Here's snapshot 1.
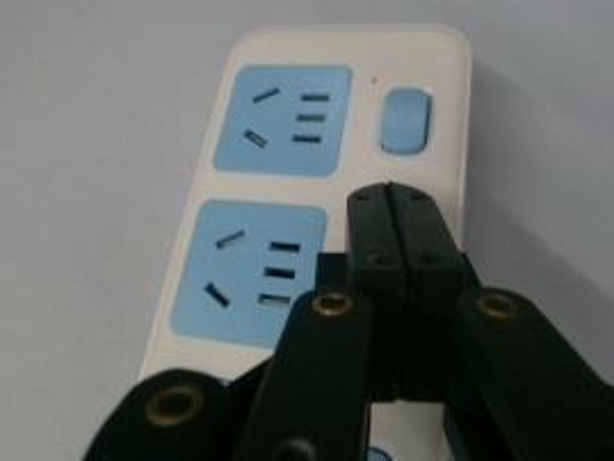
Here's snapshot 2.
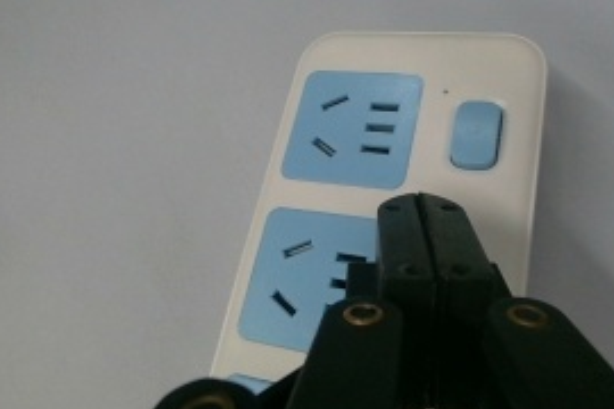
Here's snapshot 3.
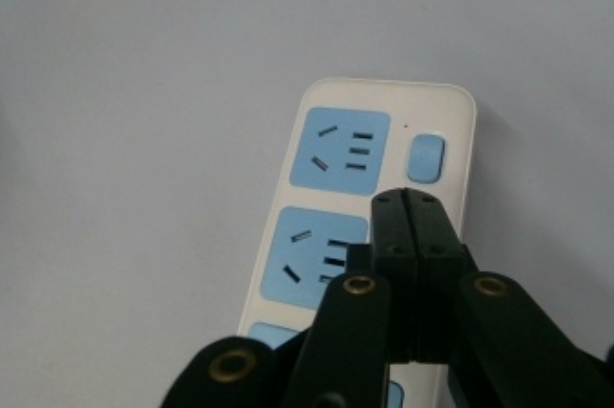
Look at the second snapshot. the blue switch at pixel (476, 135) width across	1.1 cm.
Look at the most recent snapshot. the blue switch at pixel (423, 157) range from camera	14.3 cm.
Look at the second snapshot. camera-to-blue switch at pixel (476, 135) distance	12.3 cm.
